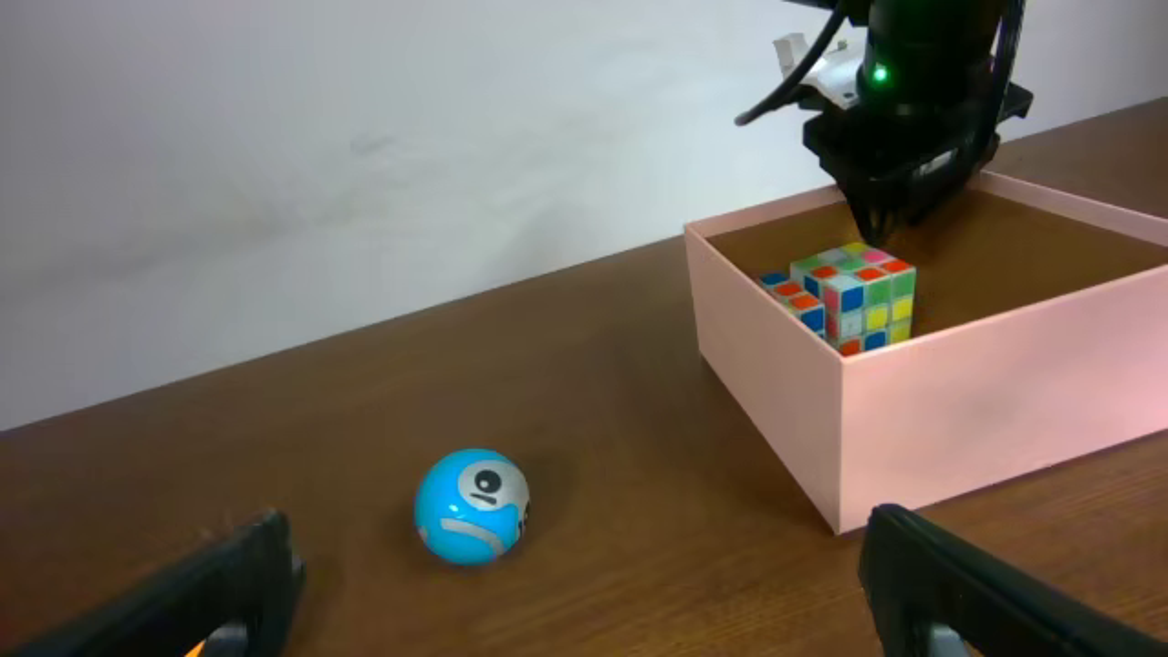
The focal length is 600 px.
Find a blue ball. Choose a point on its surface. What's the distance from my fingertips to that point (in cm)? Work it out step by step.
Where the fingertips would meet: at (580, 540), depth ≈ 9.5 cm
Blue ball: at (471, 493), depth ≈ 28.5 cm
Forward = object depth − fingertip depth = 28.5 − 9.5 = 19.0 cm
Right of the fingertips ≈ -5.4 cm
Down from the fingertips ≈ 4.5 cm
Straight-line distance = √(forward² + right² + down²) = √(19.0² + (-5.4)² + 4.5²) = 20.3 cm
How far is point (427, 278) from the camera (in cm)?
60.4
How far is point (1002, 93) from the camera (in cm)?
30.0
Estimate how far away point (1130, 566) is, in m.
0.243
